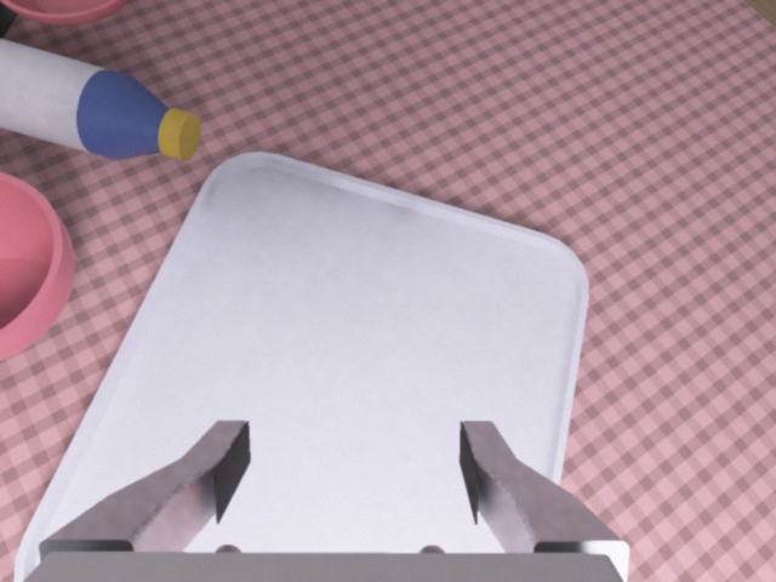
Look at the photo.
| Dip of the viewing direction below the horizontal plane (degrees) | 67 |
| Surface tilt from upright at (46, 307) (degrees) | 3 |
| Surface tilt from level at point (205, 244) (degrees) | 0 |
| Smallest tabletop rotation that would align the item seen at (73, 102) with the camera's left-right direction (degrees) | 16 |
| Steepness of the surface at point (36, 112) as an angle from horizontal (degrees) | 56 |
